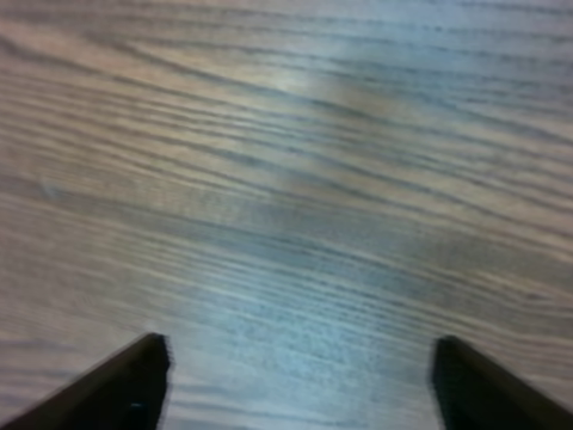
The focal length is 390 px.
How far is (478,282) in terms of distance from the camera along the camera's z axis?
0.554 ft

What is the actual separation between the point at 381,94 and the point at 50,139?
0.507 feet

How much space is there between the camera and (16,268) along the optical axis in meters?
0.21

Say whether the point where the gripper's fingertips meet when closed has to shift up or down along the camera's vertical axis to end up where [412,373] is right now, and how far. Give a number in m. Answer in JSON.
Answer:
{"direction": "down", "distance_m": 0.042}

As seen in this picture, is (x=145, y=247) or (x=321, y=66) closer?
(x=321, y=66)

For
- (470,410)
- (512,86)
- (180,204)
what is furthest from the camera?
(180,204)

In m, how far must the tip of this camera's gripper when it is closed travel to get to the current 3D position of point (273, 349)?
0.11

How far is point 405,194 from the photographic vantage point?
0.16 meters

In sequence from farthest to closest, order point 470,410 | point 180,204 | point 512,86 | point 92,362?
point 92,362 → point 180,204 → point 512,86 → point 470,410

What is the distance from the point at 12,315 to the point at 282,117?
187 millimetres

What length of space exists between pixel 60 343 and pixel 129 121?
0.435 ft

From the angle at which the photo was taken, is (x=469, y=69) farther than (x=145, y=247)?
No

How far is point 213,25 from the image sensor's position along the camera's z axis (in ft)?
0.53

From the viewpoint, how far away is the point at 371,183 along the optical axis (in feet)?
0.54

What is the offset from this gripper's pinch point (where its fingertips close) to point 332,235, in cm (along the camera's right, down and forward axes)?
(1.8, -2.5, 8.0)

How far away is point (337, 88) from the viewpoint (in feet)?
0.52

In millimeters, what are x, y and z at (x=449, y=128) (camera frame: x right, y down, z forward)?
(66, -35, 154)

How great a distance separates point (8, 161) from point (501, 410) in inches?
8.84

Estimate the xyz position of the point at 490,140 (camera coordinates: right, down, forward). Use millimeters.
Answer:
(82, -30, 153)

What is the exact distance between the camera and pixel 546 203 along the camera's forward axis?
0.510ft

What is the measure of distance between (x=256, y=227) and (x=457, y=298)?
3.82 inches

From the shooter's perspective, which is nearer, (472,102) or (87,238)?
(472,102)

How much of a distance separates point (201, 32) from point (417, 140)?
10.1cm

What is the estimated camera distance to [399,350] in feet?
0.60

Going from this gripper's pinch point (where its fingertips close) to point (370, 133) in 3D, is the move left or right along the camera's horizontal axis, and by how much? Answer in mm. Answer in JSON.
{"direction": "right", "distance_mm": 32}

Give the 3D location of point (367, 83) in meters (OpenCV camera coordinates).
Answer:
(0.033, -0.054, 0.156)

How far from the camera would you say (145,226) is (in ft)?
0.62
